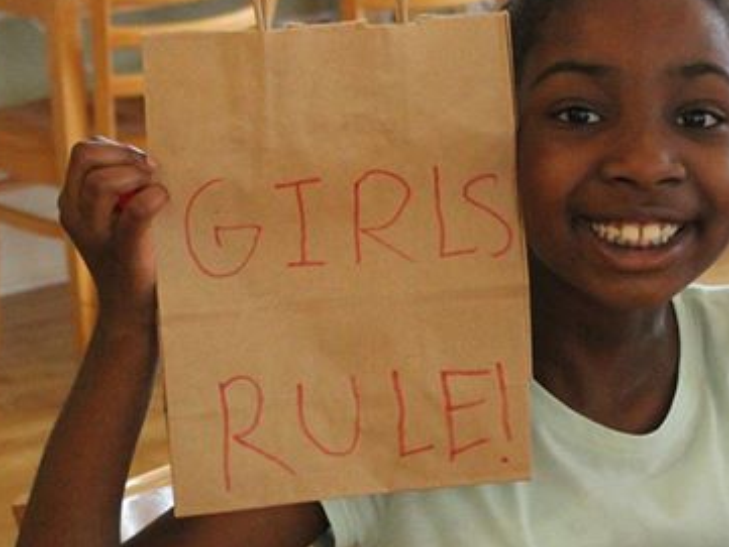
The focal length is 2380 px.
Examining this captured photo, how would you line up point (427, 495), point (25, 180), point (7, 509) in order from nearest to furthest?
1. point (427, 495)
2. point (7, 509)
3. point (25, 180)

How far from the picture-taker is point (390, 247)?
1053 mm

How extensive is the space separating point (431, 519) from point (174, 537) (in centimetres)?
14

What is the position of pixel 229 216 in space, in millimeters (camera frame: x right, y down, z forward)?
(-59, -25, 1048)

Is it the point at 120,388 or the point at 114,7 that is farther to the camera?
the point at 114,7

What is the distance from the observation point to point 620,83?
1.20 meters

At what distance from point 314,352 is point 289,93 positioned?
0.11 metres

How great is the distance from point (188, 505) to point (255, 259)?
114mm

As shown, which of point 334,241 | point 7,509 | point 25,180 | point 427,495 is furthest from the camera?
point 25,180

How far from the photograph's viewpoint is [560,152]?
3.89 feet

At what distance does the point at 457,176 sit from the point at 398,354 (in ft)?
0.27

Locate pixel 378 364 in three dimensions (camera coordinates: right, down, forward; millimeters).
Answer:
(6, 40, 1055)

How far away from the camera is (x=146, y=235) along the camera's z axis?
1.06m

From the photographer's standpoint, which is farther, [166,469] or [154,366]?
[166,469]

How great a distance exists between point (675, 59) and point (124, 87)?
2674 millimetres

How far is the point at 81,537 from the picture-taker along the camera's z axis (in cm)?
114

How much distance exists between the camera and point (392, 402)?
1.06 m

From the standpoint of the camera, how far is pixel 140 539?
119cm

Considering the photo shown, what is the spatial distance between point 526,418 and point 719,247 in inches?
7.2

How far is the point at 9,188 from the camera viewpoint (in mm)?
4203

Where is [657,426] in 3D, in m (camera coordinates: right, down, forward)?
(0.16, 0.08, 1.29)

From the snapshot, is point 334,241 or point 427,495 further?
point 427,495

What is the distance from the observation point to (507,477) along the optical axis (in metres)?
1.07
